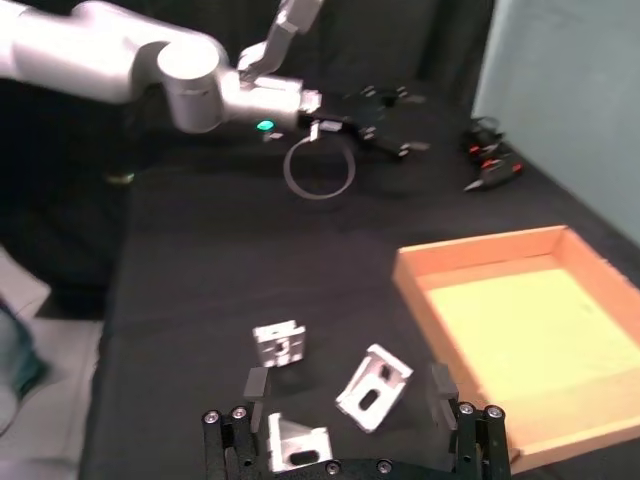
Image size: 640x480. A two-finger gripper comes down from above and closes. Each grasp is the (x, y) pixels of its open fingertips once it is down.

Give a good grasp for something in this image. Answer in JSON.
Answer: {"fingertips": [[343, 370], [401, 420]]}

